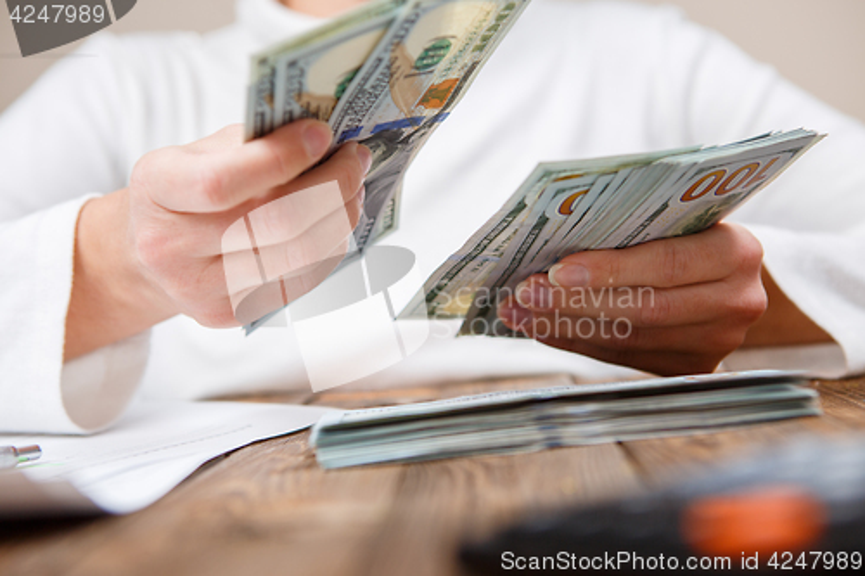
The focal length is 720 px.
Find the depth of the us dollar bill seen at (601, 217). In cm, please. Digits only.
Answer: 24.9
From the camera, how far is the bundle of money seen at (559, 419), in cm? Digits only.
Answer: 19.7
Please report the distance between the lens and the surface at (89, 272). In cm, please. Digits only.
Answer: 28.4
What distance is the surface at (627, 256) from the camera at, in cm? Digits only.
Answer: 26.3
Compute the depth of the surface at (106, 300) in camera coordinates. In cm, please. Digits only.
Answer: 28.9
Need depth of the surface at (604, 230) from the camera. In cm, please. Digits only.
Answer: 25.5
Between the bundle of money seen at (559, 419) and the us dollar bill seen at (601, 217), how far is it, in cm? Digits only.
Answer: 8.3
